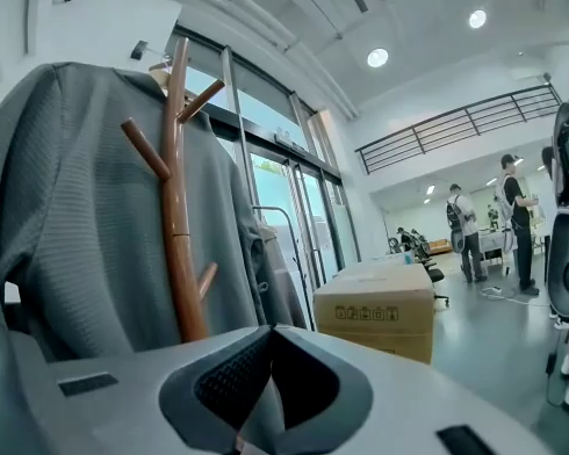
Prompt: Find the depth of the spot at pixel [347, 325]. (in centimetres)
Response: The spot at pixel [347, 325] sits about 47.5 cm away.

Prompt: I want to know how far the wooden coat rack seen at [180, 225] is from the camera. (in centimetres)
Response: Roughly 20.3 cm.

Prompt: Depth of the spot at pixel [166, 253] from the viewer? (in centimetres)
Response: 19.4 cm or so.

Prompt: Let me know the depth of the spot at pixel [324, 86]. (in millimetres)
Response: It's 3447 mm away.

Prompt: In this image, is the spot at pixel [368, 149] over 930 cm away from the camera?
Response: no

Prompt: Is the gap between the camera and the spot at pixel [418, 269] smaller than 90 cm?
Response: yes

